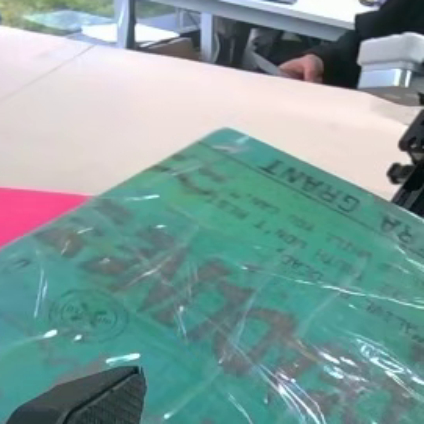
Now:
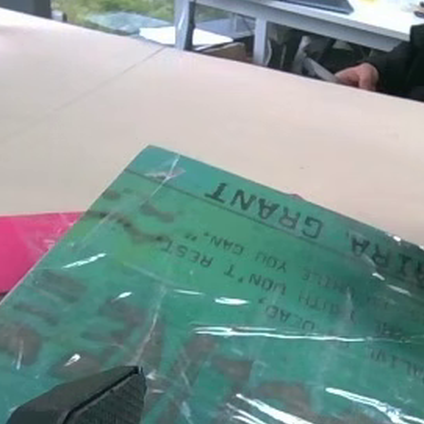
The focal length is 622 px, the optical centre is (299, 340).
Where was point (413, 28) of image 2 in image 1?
[358, 17]
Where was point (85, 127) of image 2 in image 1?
[1, 131]
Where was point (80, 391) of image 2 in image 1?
on the gripper
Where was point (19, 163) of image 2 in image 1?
out of view
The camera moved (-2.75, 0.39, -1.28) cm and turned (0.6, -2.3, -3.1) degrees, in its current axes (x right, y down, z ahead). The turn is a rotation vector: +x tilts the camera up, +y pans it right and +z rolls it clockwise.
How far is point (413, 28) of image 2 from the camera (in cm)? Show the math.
Match in image 1: (358, 17)
Lens distortion: too large to triangulate
Estimated depth ≈ 99.8 cm
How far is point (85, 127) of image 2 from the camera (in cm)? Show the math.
Match in image 1: (1, 131)
Lens distortion: too large to triangulate
Estimated depth ≈ 46.6 cm
